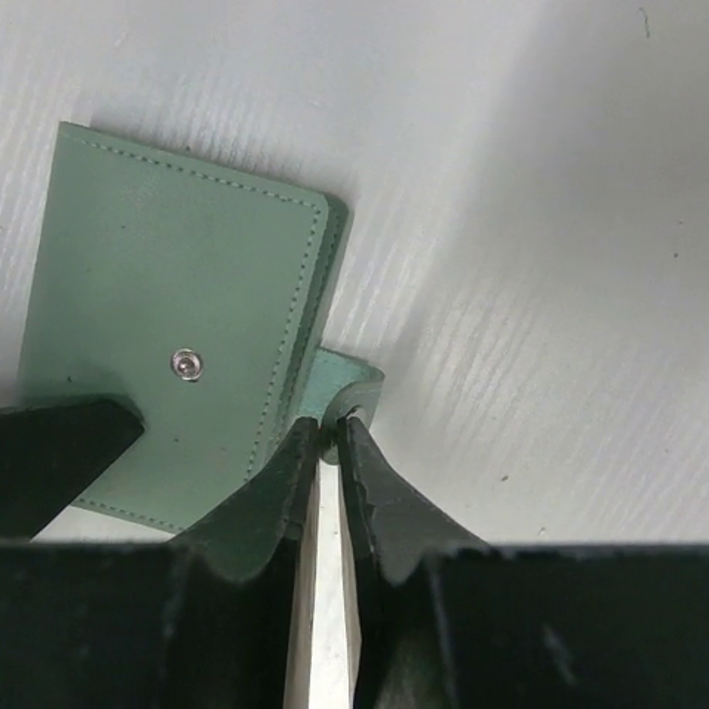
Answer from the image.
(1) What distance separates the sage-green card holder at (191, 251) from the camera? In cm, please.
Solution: 17
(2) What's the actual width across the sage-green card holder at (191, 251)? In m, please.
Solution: 0.08
